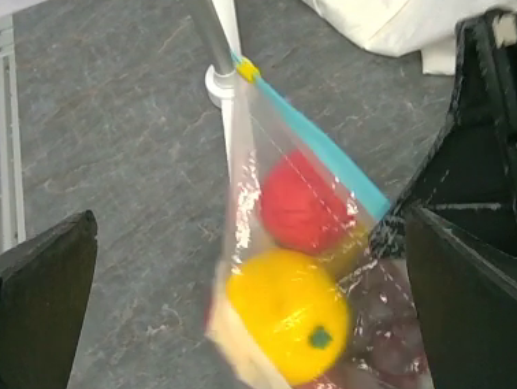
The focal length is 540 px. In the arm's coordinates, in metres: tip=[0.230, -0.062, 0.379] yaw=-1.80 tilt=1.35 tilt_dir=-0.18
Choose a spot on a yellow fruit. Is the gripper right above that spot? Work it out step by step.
Yellow fruit: pixel (289, 302)
Going straight down, the gripper lands at: (310, 315)
Offset right in the image ≈ -0.010 m
Offset up in the image ≈ 0.007 m
Image right, in the arm's axes = (cos(yaw), sin(yaw)) = (cos(-1.80), sin(-1.80)) = (-0.227, -0.974)
Image up, in the arm's axes = (-sin(yaw), cos(yaw)) = (0.974, -0.227)
Move = offset right × image right + offset up × image up = -0.010 × (-0.227, -0.974) + 0.007 × (0.974, -0.227) = (0.009, 0.008) m
New position = tip + move = (0.230, -0.062) + (0.009, 0.008) = (0.239, -0.054) m
Length of the move = √(0.009² + 0.008²) = 0.012 m
Lined up (within 0.02 m)? 0.012 < 0.02, so yes
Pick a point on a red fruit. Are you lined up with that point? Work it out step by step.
Red fruit: pixel (304, 212)
Going straight down, the gripper lands at: (310, 315)
Offset right in the image ≈ 0.000 m
Offset up in the image ≈ 0.053 m
Image right, in the arm's axes = (cos(yaw), sin(yaw)) = (cos(-1.80), sin(-1.80)) = (-0.227, -0.974)
Image up, in the arm's axes = (-sin(yaw), cos(yaw)) = (0.974, -0.227)
Move = offset right × image right + offset up × image up = 0.000 × (-0.227, -0.974) + 0.053 × (0.974, -0.227) = (0.052, -0.012) m
New position = tip + move = (0.230, -0.062) + (0.052, -0.012) = (0.282, -0.074) m
Length of the move = √(0.052² + (-0.012)²) = 0.053 m
Lined up (within 0.02 m)? 0.053 ≥ 0.02, so no
